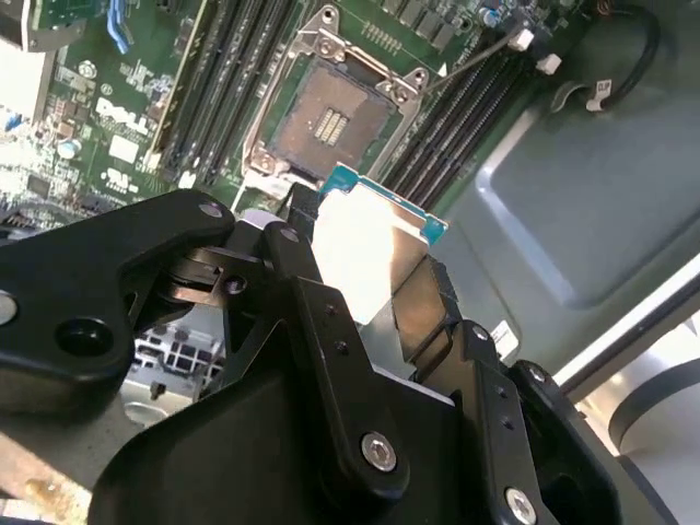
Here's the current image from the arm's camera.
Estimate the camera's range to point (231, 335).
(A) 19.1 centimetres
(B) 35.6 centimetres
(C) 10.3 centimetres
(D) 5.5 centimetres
C
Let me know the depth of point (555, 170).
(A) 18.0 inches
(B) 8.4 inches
B
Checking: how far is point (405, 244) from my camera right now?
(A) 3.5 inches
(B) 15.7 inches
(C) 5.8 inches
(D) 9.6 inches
C
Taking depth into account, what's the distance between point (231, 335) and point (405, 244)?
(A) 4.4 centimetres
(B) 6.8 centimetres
B
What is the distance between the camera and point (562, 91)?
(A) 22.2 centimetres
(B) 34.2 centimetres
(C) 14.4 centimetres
A
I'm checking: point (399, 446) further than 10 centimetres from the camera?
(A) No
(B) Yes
A
